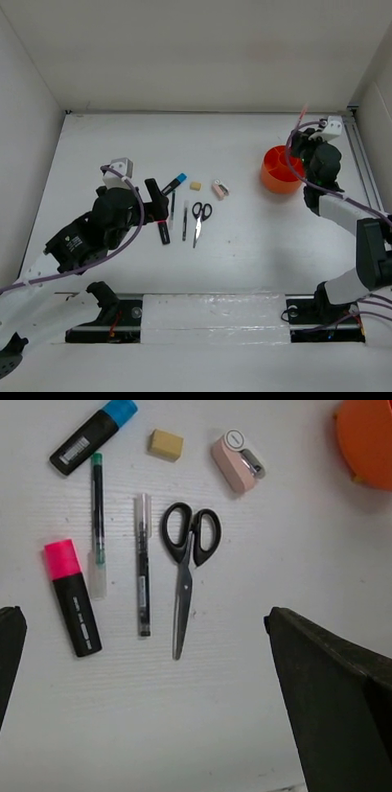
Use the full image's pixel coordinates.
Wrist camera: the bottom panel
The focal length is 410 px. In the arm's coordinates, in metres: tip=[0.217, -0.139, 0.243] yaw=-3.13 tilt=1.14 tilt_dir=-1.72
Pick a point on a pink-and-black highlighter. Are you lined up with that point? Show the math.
Pink-and-black highlighter: at (72, 600)
Going straight down, the gripper lands at: (67, 644)
Offset right in the image ≈ 0.000 m
Offset up in the image ≈ 0.037 m
Image right, in the arm's axes = (cos(yaw), sin(yaw)) = (cos(-3.13), sin(-3.13)) = (-1.000, -0.012)
Image up, in the arm's axes = (-sin(yaw), cos(yaw)) = (0.012, -1.000)
Move = offset right × image right + offset up × image up = 0.000 × (-1.000, -0.012) + 0.037 × (0.012, -1.000) = (0.000, -0.037) m
Goal = tip + move = (0.217, -0.139) + (0.000, -0.037) = (0.217, -0.176) m
Distance to move = √(0.000² + (-0.037)²) = 0.037 m
Lined up (within 0.02 m)? 0.037 ≥ 0.02, so no
